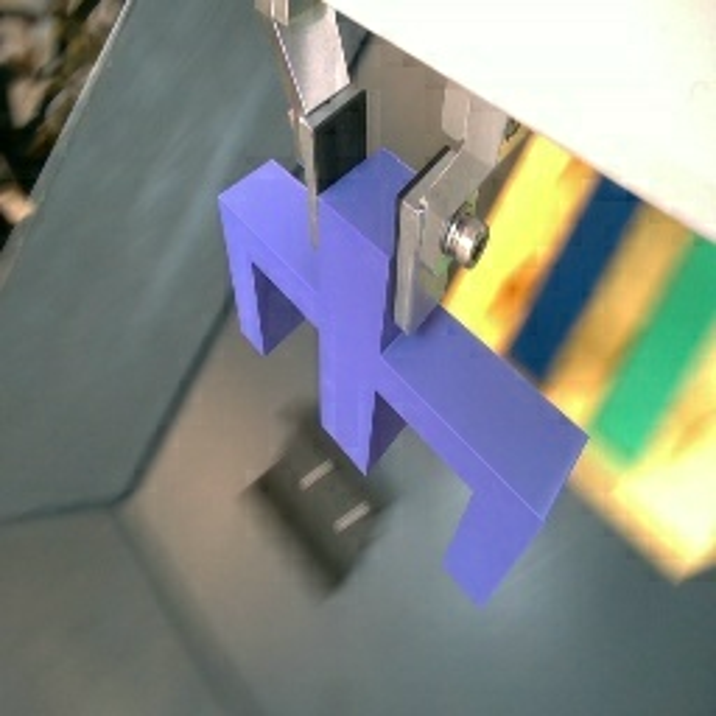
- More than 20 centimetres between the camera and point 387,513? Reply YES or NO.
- YES.
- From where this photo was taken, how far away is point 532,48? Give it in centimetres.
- 6.9 centimetres.
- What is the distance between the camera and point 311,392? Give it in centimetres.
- 48.4 centimetres.
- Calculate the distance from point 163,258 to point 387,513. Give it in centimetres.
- 33.4 centimetres.
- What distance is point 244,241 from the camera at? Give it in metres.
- 0.191 metres.
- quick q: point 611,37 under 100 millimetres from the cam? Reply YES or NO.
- YES.
